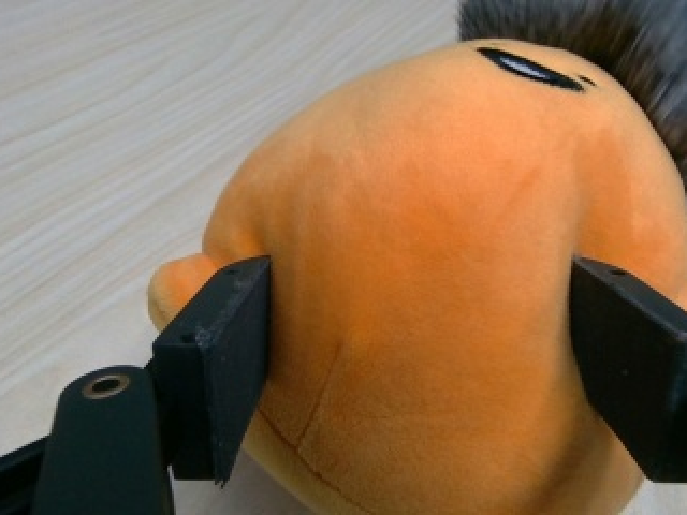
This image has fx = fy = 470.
Measured from the camera, the orange plush at pixel x=447, y=280 is 8.0 cm away.
The z-distance from the camera to point x=119, y=146 is 23.0 cm.
The orange plush at pixel x=447, y=280 and point x=490, y=142 sit about 2.8 cm from each other.
Point x=559, y=71 is at a depth of 10.0 cm.
The camera sees point x=509, y=215 at a depth of 8.0 cm.
